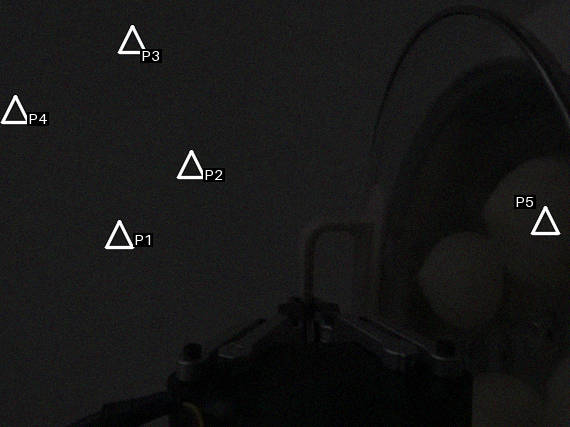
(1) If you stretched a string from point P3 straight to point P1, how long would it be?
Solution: 27.4 cm.
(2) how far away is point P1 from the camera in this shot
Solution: 56.3 cm.
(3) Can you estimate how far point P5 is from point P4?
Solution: 63.8 cm.
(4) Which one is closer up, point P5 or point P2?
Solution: Point P5.
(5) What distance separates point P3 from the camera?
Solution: 52.6 cm.
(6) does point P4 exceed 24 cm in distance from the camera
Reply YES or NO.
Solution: YES.
